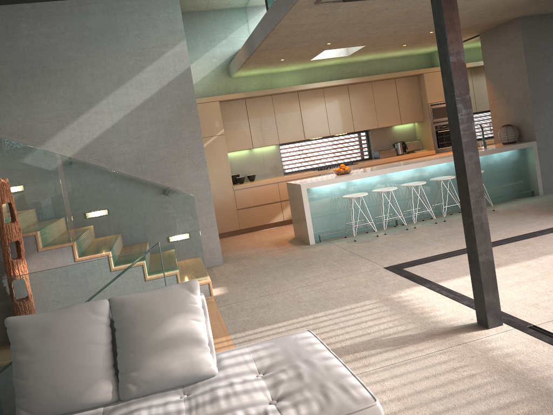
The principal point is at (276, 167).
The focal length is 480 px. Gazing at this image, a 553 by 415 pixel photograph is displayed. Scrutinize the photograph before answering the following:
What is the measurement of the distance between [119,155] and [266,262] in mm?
2403

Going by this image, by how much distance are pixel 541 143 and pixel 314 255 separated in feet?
14.7

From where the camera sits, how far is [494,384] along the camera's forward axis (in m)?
2.66

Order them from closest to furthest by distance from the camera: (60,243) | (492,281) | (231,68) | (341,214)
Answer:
(492,281) < (60,243) < (341,214) < (231,68)

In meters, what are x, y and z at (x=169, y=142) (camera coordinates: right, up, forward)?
(-1.45, 0.33, 6.47)

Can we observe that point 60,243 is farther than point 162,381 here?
Yes

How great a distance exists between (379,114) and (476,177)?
21.3ft

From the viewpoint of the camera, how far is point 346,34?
7016mm

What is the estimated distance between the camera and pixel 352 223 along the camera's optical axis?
729cm

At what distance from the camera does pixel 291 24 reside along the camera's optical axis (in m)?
5.86

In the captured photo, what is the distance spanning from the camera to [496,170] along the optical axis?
7.90 meters

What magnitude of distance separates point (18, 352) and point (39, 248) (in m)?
2.76

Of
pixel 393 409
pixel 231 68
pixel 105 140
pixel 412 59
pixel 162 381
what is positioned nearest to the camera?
pixel 162 381

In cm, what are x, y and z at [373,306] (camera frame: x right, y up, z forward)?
(84, -120, 413)

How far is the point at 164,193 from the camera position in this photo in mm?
5166

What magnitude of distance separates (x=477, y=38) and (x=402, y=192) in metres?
3.91

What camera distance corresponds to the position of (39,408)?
223 centimetres

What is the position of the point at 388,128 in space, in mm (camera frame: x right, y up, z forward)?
(2371, 819, 10147)

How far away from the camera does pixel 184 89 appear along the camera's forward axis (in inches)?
257

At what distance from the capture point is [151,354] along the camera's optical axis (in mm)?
2356

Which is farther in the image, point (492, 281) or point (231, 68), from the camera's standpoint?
point (231, 68)

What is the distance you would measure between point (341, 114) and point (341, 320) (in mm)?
6037

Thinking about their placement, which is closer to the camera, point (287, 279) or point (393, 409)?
point (393, 409)
